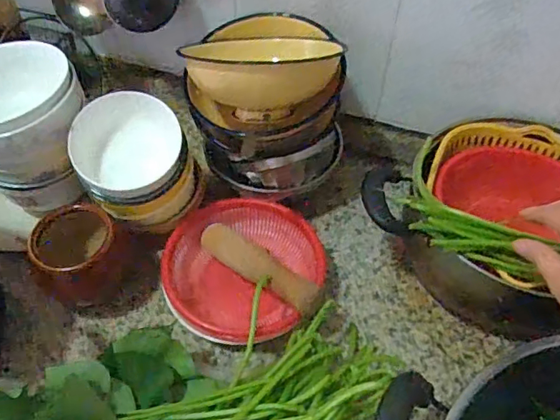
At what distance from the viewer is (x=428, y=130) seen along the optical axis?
0.693 m

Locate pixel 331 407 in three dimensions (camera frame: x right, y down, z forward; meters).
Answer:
(0.042, 0.160, 0.425)

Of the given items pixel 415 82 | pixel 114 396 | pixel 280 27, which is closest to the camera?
pixel 114 396

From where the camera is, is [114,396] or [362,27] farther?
[362,27]

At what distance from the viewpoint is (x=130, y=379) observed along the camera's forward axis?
18.01 inches

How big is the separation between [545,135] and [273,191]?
325 millimetres

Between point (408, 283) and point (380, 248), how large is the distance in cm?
5.8

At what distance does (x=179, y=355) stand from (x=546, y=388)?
13.29 inches

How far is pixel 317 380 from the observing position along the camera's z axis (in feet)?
1.567

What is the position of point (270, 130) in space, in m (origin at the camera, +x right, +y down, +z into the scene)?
(-0.011, -0.088, 0.574)

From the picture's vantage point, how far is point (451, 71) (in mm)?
631

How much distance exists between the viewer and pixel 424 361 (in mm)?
565

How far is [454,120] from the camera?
672 millimetres

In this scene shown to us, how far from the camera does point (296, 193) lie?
2.066 feet

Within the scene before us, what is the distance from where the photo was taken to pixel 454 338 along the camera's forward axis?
1.913ft

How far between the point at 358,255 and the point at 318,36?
264 mm

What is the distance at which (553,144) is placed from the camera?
2.064ft

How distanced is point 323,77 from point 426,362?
0.322 meters

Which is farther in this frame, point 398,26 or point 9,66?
point 398,26

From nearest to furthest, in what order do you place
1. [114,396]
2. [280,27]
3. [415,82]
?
[114,396]
[280,27]
[415,82]

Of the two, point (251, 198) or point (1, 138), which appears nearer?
point (1, 138)

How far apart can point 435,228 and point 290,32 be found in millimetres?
275

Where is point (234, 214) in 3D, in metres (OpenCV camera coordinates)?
(-0.055, 0.006, 0.624)
